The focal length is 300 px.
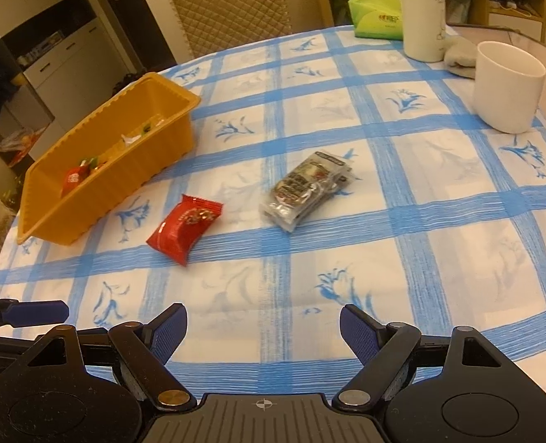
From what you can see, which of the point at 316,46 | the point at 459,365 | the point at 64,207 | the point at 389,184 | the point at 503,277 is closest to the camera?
the point at 459,365

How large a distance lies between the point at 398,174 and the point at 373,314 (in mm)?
135

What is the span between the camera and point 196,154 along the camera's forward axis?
363 millimetres

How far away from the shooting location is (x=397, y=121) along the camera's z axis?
0.310 meters

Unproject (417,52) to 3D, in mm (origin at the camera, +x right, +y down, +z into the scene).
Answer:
(219, -256, 377)

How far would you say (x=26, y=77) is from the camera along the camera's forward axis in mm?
1503

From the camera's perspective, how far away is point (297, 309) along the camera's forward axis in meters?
0.217

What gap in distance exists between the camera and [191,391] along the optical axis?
196 mm

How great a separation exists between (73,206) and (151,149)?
112 mm

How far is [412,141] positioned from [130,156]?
0.985 feet

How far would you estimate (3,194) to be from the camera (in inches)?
62.66

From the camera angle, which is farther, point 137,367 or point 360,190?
point 360,190

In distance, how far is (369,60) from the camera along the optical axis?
1.349 feet

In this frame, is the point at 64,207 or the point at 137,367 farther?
the point at 64,207

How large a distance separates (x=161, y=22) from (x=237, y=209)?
53.83 inches

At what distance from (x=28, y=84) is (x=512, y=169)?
255.3cm

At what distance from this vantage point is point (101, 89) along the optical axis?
2.336 metres

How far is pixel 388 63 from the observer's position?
39.6 cm

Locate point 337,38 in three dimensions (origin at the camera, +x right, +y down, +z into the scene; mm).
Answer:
(119, -334, 483)

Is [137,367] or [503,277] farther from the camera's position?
[503,277]

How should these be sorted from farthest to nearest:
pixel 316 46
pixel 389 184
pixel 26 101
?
pixel 26 101 > pixel 316 46 > pixel 389 184

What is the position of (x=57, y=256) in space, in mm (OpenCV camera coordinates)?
(-282, 42, 330)

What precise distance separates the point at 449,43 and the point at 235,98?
1.128 ft
